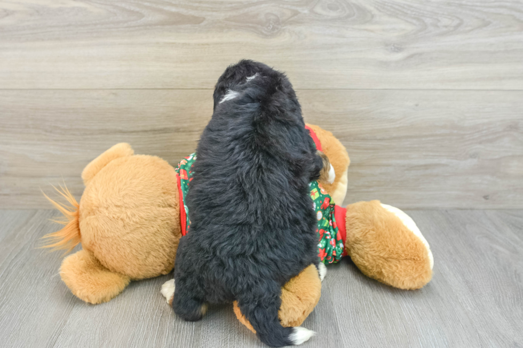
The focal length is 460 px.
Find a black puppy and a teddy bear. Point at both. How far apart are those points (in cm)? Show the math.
Black puppy: pixel (249, 203), depth ~ 55.9 cm
Teddy bear: pixel (157, 220), depth ~ 66.3 cm
Gap across the image ~ 14.0 cm
Depth gap = 66.3 - 55.9 = 10.4 cm
Total distance = sqrt(gap across the image**2 + depth gap**2) = sqrt(14.0**2 + 10.4**2) = 17.4 cm
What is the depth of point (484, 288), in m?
0.700
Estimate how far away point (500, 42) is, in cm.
77.6
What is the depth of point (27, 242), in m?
0.796
